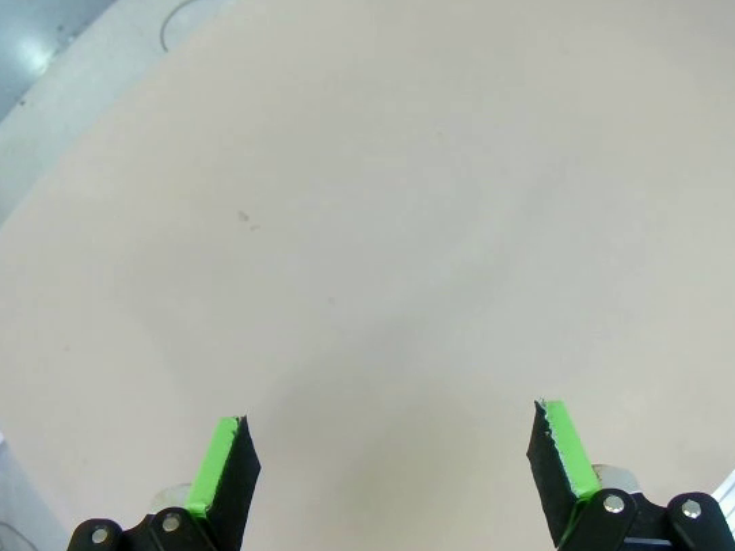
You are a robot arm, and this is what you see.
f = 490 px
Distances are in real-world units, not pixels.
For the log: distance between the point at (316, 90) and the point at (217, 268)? ~15.9 centimeters
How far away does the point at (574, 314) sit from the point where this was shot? ~34.6 centimeters
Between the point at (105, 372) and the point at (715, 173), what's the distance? ~54.7 centimeters
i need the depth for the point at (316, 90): ~37.3 centimeters
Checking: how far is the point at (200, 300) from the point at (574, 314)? ~28.3 centimeters
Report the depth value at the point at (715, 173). ~35.0 centimeters
